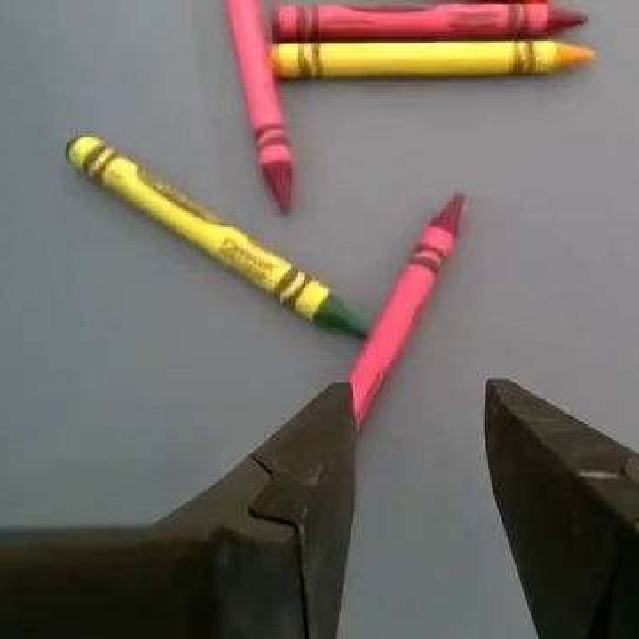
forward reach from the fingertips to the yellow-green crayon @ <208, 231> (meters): 0.048
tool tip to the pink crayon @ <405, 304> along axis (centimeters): 3.9
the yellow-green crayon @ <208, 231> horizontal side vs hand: left
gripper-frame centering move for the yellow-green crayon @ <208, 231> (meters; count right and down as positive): -0.049, -0.025
